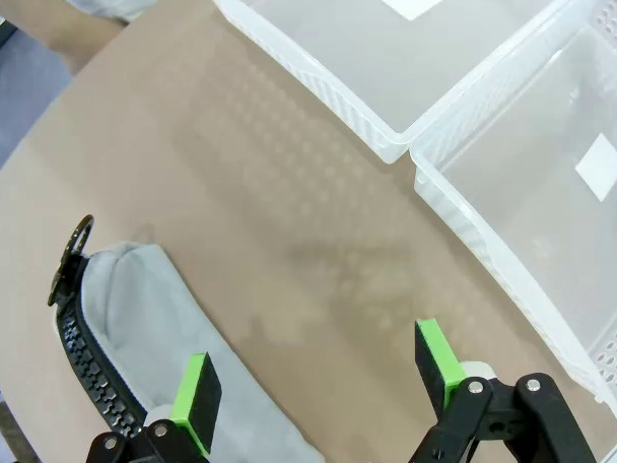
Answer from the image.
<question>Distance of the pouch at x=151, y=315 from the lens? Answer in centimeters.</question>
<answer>22.8 centimeters</answer>
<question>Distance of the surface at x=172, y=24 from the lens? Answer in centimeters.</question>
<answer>29.1 centimeters</answer>
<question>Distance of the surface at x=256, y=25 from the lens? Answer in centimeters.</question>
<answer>19.7 centimeters</answer>
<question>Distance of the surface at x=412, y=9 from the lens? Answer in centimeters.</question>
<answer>26.0 centimeters</answer>
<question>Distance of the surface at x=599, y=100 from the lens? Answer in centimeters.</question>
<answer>23.1 centimeters</answer>
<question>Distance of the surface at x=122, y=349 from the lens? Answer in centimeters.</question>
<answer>19.5 centimeters</answer>
